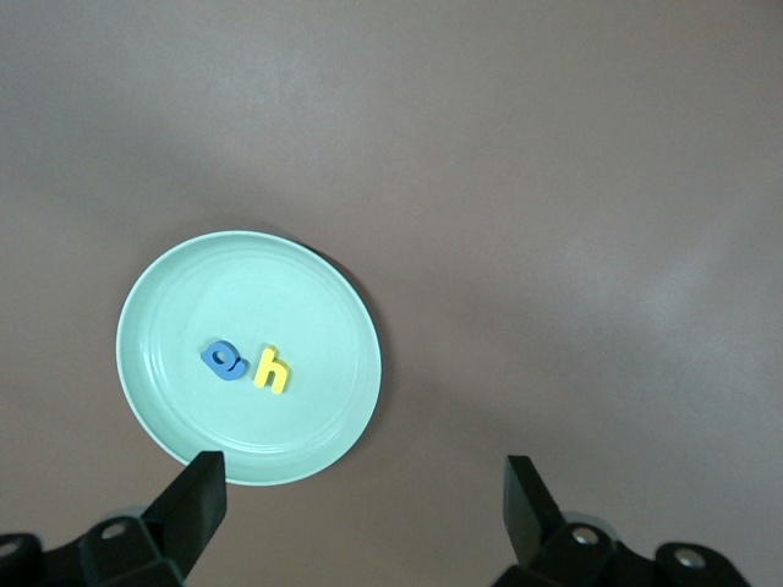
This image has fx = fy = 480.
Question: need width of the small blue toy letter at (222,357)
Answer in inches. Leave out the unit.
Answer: 1.3

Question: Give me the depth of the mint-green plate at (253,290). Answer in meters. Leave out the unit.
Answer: 0.362

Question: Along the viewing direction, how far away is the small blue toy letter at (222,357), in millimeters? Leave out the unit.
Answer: 374

